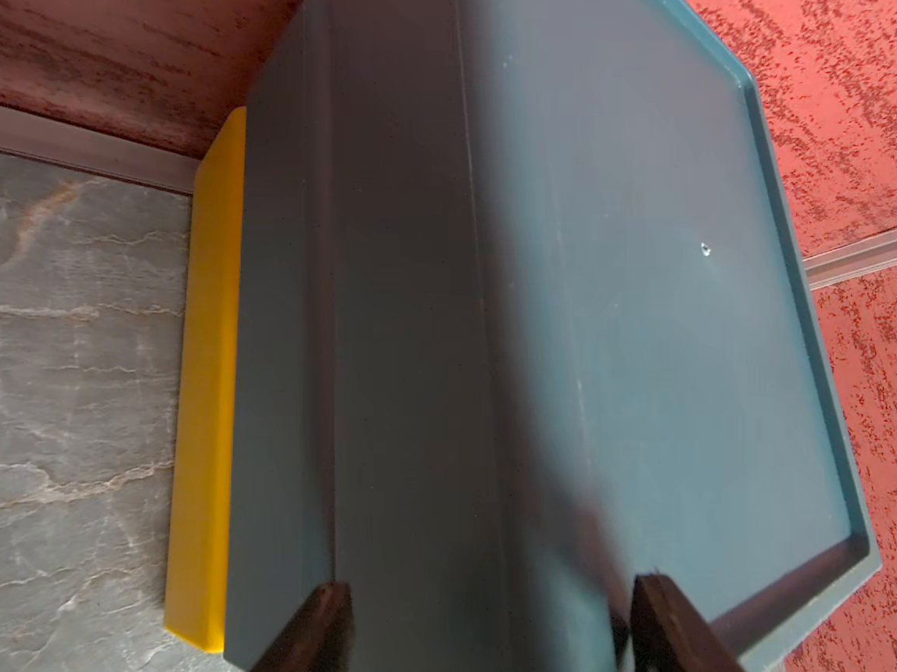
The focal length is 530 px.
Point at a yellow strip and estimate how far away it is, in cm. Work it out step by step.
Location: (198, 624)
Edges: (193, 644), (216, 138)
Size in the image = sqrt((216 - 193)**2 + (644 - 138)**2) = 507 px
Actual size ~ 19.5 cm
Depth = focal length * actual size / size in the image = 530 * 19.5 / 507 = 20.4 cm
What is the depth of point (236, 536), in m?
0.173
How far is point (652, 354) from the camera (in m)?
0.121
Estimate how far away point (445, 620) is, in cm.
9.0
